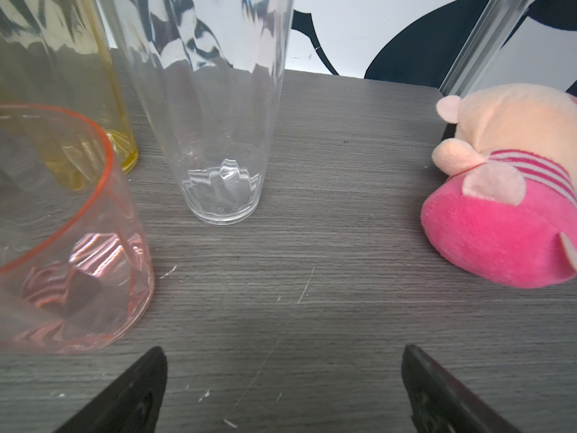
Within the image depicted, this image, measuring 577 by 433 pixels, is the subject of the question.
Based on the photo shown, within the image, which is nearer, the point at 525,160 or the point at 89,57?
the point at 89,57

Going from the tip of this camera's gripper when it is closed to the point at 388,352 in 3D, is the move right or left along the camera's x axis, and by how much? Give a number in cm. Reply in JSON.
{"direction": "right", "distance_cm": 6.4}

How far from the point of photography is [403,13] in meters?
0.364

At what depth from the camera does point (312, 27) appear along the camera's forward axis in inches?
14.58

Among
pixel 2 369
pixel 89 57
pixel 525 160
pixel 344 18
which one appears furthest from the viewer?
pixel 344 18

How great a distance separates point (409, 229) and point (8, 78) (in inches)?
10.97

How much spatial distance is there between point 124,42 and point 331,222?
0.535ft

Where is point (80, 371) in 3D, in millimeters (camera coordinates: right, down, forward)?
(-108, 75, 123)

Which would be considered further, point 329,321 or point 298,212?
point 298,212

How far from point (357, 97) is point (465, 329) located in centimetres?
29.2

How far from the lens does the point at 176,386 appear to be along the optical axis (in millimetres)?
125

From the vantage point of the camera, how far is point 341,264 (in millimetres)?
181

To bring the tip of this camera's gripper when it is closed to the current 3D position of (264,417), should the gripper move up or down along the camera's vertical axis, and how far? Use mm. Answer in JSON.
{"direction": "down", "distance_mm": 45}

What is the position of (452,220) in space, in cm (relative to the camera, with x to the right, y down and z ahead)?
(11.0, 0.3, 16.4)

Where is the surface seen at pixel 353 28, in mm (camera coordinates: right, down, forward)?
(99, -269, 373)

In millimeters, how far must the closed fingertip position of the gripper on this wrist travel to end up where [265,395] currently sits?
53

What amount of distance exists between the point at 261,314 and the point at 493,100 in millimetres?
245

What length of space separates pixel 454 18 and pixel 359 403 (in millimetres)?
493

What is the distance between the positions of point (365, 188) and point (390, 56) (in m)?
0.296

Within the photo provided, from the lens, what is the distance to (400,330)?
15.8cm

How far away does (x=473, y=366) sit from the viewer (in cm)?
15.1

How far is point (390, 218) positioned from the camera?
21.4cm

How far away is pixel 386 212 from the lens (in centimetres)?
21.8

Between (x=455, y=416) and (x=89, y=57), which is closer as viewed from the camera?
(x=455, y=416)

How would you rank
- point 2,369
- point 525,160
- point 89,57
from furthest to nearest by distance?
point 525,160
point 89,57
point 2,369

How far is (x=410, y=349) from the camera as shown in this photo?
0.291 feet

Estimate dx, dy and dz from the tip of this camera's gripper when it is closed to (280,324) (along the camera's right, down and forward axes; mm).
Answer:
(-3, 12, 56)
